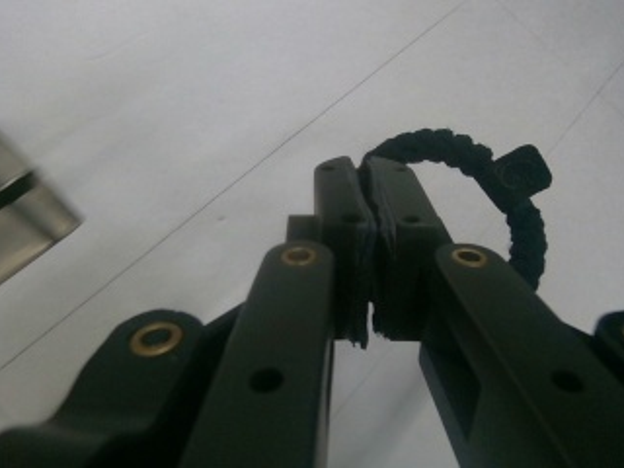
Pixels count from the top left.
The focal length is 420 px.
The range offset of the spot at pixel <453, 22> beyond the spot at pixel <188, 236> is 6.2 cm.
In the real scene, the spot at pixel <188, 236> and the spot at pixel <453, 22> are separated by 18.2 cm, point to point.
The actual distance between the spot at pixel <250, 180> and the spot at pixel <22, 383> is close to 10.5 cm.
